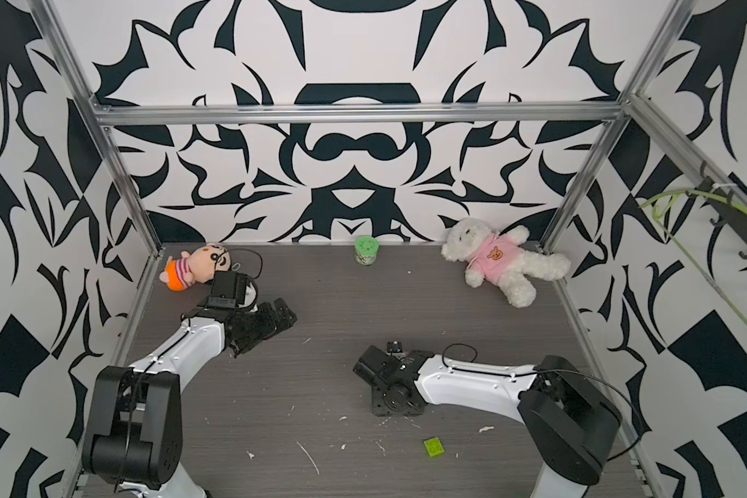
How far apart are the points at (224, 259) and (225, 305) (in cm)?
37.3
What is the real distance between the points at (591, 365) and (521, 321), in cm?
20.0
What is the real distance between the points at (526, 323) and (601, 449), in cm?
60.2
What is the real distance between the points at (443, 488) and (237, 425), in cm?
44.0
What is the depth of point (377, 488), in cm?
81.1
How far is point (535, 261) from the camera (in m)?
1.06
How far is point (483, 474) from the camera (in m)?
0.83
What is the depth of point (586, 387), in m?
0.51
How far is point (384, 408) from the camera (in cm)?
81.6
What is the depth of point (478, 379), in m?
0.56
